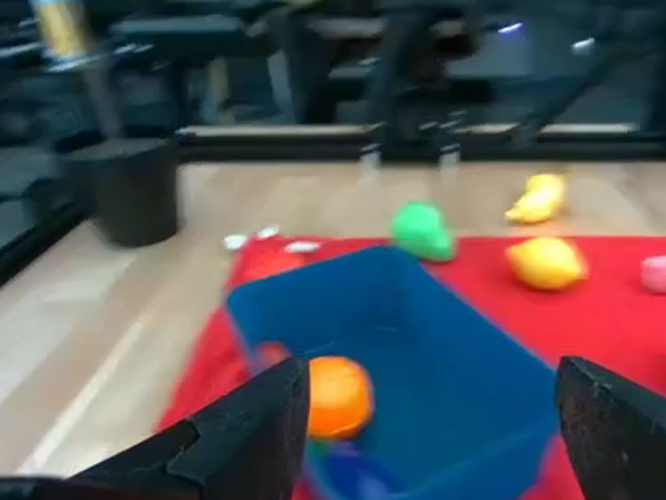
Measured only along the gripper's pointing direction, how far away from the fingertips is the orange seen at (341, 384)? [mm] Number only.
156

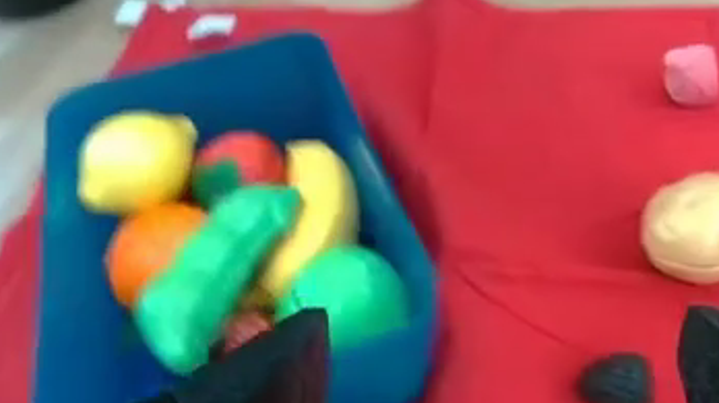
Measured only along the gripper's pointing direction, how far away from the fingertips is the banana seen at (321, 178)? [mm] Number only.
190

